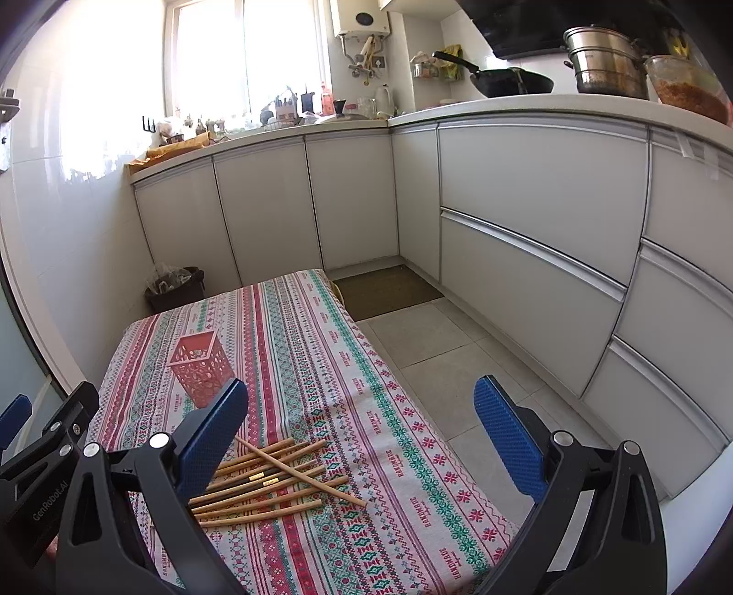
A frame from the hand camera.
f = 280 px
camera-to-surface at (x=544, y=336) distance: 64.3 cm
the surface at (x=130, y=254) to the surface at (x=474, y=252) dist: 127.6 cm
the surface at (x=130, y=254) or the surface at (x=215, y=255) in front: The surface at (x=130, y=254)
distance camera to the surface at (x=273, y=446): 31.9 cm
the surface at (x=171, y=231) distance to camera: 100.5 cm
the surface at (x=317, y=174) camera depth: 112.3 cm
